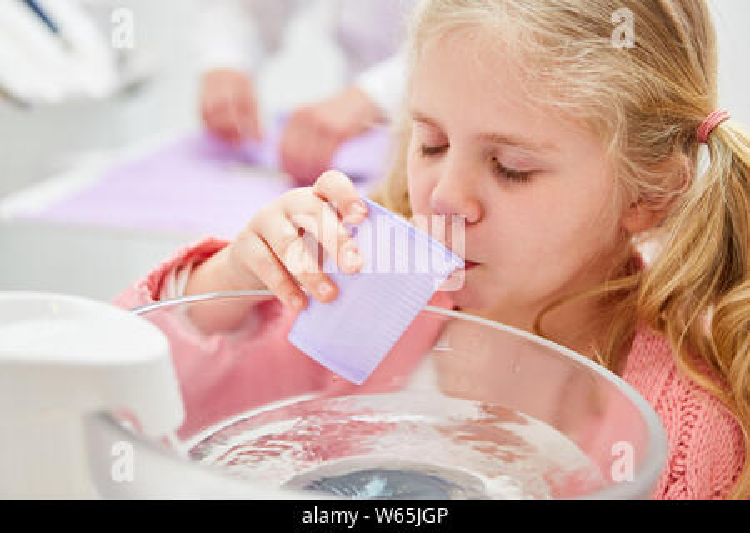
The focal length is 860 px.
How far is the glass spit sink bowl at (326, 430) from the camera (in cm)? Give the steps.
Opposite edges: (93, 426), (666, 430)
Real size ≈ 30.6 cm
Size in pixels = √((666 - 93)² + (430 - 426)²) = 573 px
Distance = focal length · real size / size in pixels = 860 · 30.6 / 573 = 45.9 cm
